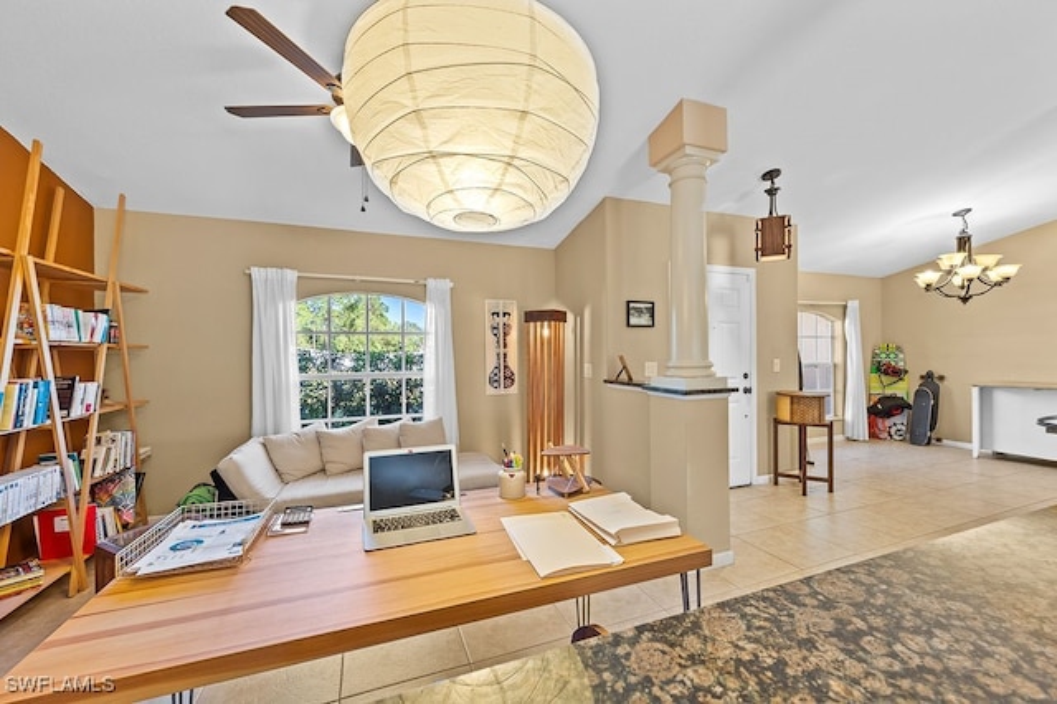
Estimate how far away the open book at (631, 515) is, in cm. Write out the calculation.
Edges: (568, 506), (680, 534)
Real span ≈ 36.4 cm
Span in pixels = √((680 − 568)² + (534 − 506)²) = 115 px
Focal length ≈ 440 px
Depth = focal length × real span ÷ span in pixels = 440 × 36.4 ÷ 115 = 139.3 cm
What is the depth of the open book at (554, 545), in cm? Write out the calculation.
Edges: (501, 518), (622, 562)
Real span ≈ 37.6 cm
Span in pixels = √((622 − 501)² + (562 − 518)²) = 129 px
Depth = focal length × real span ÷ span in pixels = 440 × 37.6 ÷ 129 = 128.2 cm
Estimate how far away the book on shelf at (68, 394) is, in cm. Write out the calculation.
Edges: (67, 376), (67, 417)
Real span ≈ 23.0 cm
Span in pixels = 417 − 376 = 41 px
Depth = focal length × real span ÷ span in pixels = 440 × 23.0 ÷ 41 = 246.8 cm
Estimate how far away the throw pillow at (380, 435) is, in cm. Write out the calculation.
Edges: (361, 439), (399, 435)
Real span ≈ 29.9 cm
Span in pixels = √((399 − 361)² + (439 − 435)²) = 38 px
Depth = focal length × real span ÷ span in pixels = 440 × 29.9 ÷ 38 = 346.2 cm
